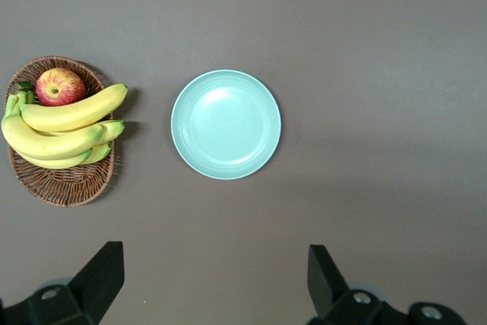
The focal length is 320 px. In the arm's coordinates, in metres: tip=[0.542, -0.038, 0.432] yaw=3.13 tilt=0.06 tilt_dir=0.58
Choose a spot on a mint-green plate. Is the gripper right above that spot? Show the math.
Mint-green plate: at (225, 125)
Going straight down, the gripper lands at: (241, 148)
Offset right in the picture ≈ -0.030 m
Offset up in the picture ≈ 0.045 m
Picture right, in the arm's axes = (cos(yaw), sin(yaw)) = (cos(3.13), sin(3.13)) = (-1.000, 0.012)
Picture up, in the arm's axes = (-sin(yaw), cos(yaw)) = (-0.012, -1.000)
Move = offset right * picture right + offset up * picture up = -0.030 * (-1.000, 0.012) + 0.045 * (-0.012, -1.000) = (0.029, -0.045) m
Target = tip + move = (0.542, -0.038) + (0.029, -0.045) = (0.571, -0.083) m
Length of the move = sqrt(0.029^2 + (-0.045)^2) = 0.054 m
Lined up (within 0.02 m)? 0.054 >= 0.02, so no
